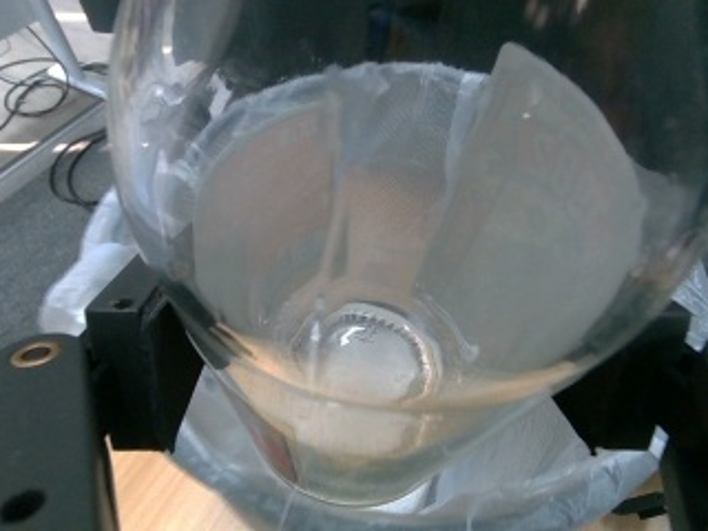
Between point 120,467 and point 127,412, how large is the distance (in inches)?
15.16

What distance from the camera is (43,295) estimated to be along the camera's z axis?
125.1cm

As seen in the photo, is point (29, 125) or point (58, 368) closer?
point (58, 368)

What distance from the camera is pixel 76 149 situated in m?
1.602

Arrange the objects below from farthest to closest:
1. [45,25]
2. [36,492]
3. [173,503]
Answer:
1. [45,25]
2. [173,503]
3. [36,492]

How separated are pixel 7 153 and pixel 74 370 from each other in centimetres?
195.7

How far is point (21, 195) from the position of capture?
1.477 m

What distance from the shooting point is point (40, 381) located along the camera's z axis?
64 mm

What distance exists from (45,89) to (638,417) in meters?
2.251

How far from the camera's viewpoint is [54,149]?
1.597m

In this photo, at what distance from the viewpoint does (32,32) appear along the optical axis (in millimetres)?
1992

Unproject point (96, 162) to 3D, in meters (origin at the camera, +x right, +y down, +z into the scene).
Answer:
(-0.861, -0.344, 1.563)

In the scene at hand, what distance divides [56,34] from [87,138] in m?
0.439

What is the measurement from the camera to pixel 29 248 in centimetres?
134.6

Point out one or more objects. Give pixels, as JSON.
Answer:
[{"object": "bag-lined bin", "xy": [529, 465]}]

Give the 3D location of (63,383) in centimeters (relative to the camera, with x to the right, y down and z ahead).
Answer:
(-4.0, 1.6, 6.4)

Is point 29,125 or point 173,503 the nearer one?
point 173,503

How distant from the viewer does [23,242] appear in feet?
4.464
